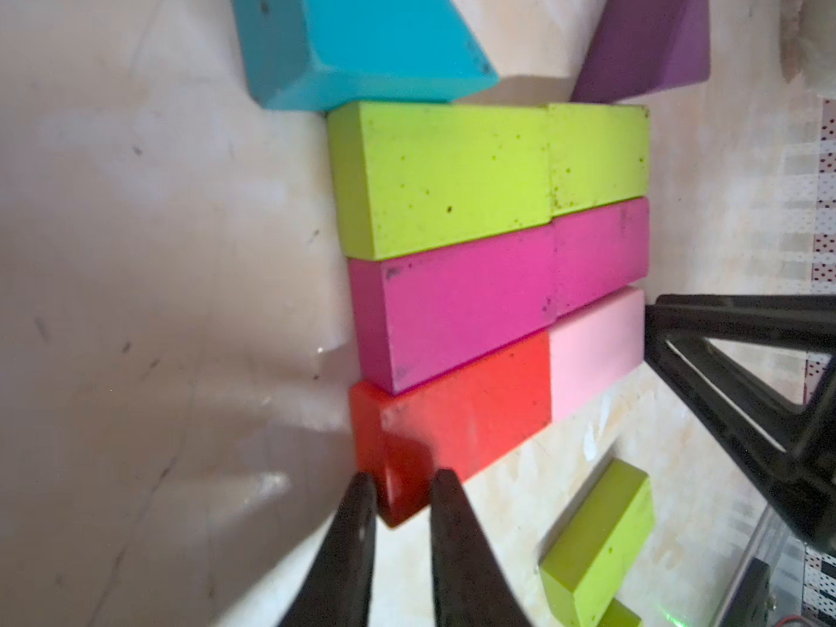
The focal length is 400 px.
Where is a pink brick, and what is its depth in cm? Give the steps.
Pixel: (602, 236)
Edge pixels: (590, 209), (609, 293)
Apparent span = √((609 - 590)² + (293 - 209)²) = 86 px
True span ≈ 3.0 cm
Depth = focal length · true span / apparent span = 400 · 3.0 / 86 = 14.0 cm
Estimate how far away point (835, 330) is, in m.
0.114
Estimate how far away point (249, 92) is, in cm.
7.6
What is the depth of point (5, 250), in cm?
6.0
